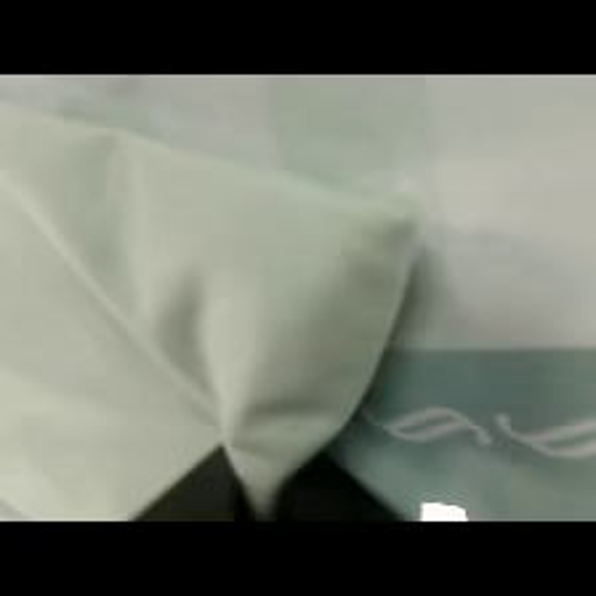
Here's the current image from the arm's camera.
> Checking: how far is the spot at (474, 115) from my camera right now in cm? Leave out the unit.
12.5
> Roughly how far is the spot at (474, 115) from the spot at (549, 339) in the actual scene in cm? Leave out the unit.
5.0
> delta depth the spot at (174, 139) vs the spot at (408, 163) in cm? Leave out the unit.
4.7
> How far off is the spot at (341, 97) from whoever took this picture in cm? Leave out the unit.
14.9
